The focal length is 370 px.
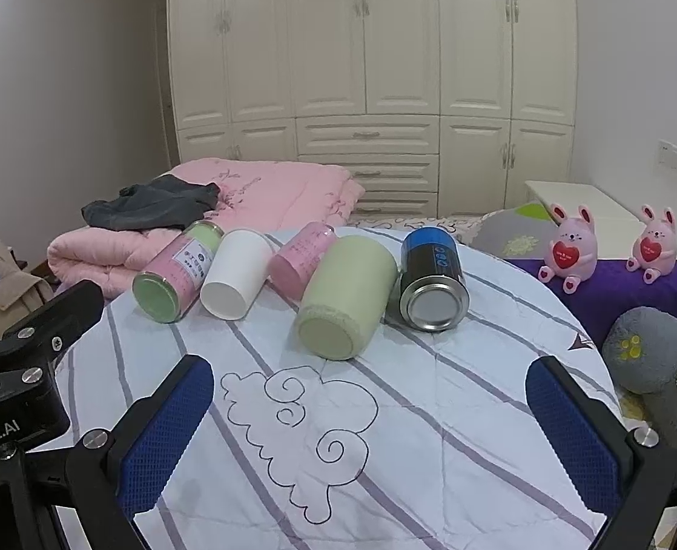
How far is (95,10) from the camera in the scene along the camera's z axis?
1.974 m

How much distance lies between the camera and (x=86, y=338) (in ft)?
1.169

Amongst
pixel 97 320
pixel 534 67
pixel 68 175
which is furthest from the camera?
pixel 68 175

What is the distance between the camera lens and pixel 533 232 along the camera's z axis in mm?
1135

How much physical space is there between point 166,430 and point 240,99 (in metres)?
2.186

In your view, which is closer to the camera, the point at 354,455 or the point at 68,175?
the point at 354,455

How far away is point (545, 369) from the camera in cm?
9.2

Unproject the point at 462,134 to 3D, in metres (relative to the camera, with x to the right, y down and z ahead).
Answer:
(0.667, -0.759, 1.839)

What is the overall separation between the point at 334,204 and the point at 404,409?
1131 mm

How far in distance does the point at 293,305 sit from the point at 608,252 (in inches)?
40.96

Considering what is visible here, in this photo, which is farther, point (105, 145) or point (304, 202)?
point (105, 145)

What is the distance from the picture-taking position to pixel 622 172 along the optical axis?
4.154 ft

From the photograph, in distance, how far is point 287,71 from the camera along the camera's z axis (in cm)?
181.7

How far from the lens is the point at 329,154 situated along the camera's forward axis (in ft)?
6.617

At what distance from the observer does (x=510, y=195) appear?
195.3 centimetres

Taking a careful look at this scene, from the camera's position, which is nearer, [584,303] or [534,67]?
[584,303]

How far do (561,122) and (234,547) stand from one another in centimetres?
223.4

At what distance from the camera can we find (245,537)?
0.181 m

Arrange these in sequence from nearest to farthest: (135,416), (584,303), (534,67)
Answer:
(135,416) → (584,303) → (534,67)

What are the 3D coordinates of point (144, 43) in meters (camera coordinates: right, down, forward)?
(-1.928, -2.167, 2.728)

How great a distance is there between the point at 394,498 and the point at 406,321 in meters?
0.177

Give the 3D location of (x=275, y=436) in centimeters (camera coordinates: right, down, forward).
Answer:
(-4.7, 11.8, 25.3)

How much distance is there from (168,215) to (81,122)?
2233 millimetres
